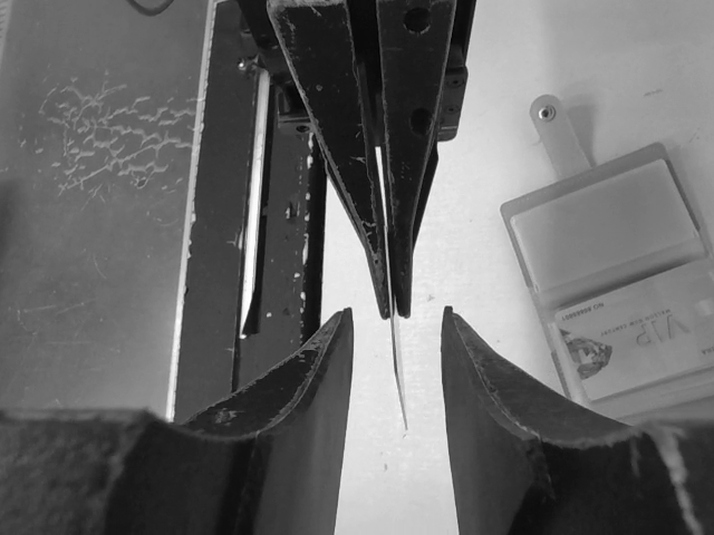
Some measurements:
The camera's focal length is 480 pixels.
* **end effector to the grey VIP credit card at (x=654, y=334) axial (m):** 0.06
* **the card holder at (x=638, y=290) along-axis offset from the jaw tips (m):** 0.08
